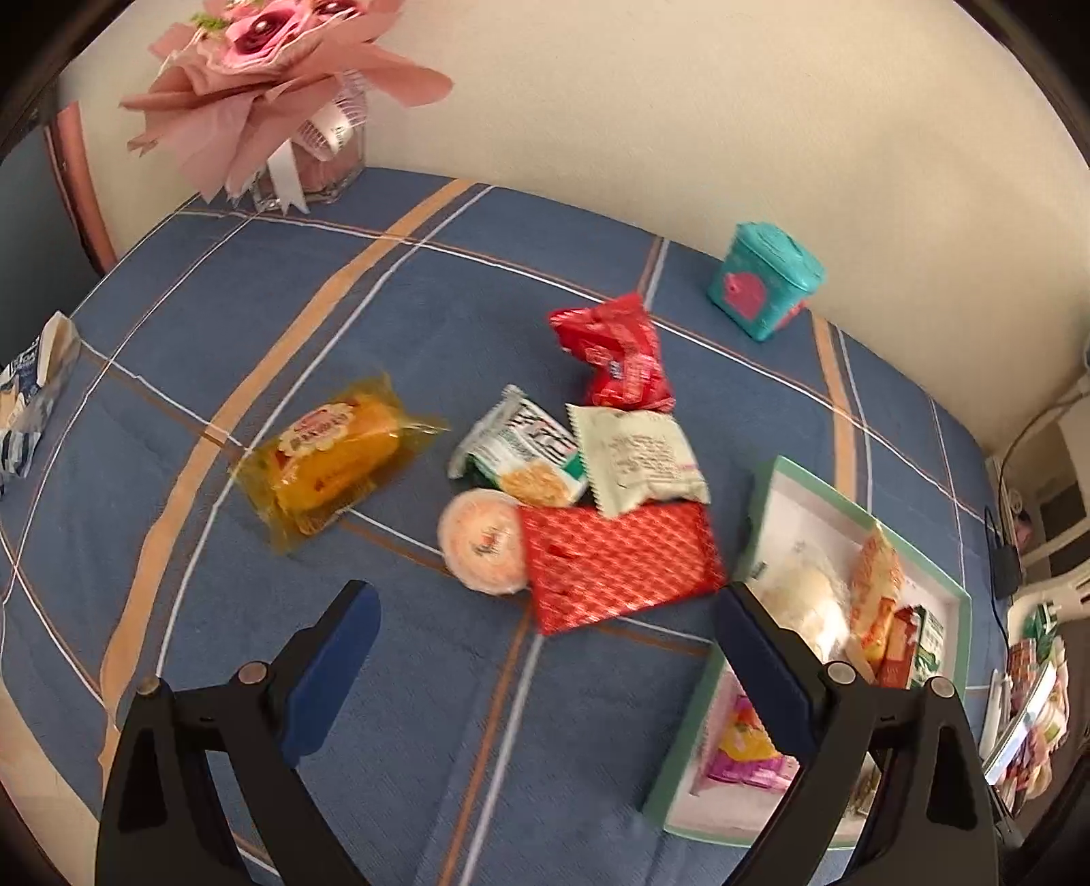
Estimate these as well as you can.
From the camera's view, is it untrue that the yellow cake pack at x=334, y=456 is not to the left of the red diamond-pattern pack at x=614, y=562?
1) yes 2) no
1) yes
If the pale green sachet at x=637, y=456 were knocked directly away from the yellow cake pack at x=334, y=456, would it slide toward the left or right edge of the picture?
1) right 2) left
1) right
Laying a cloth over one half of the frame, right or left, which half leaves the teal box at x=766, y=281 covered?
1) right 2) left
1) right
